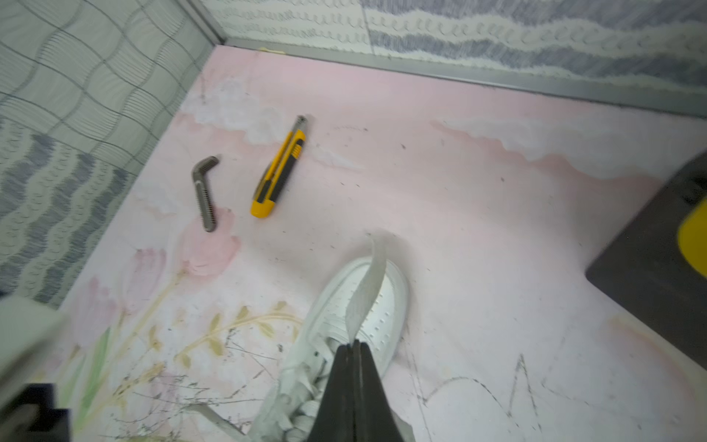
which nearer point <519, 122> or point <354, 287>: point <354, 287>
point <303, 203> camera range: 349 mm
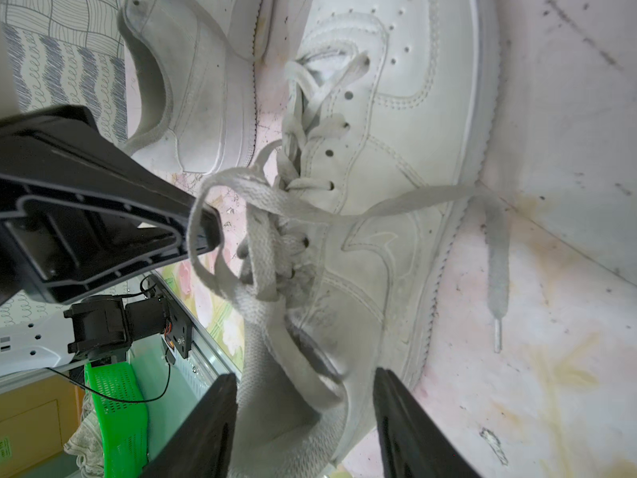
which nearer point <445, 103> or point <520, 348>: point <445, 103>
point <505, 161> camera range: 142 mm
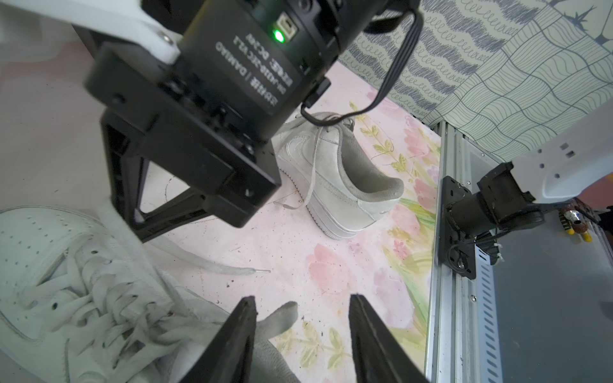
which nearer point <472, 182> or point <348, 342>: point <348, 342>
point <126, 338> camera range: 125 mm
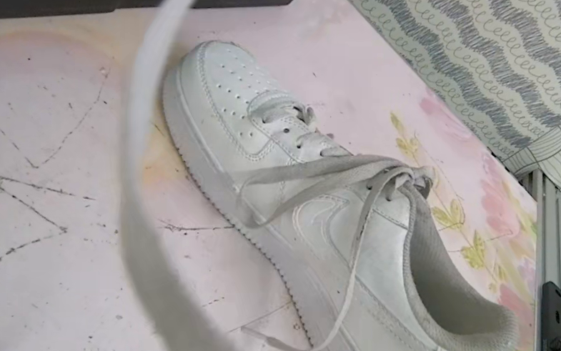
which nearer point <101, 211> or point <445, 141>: point <101, 211>
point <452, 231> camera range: 489 mm
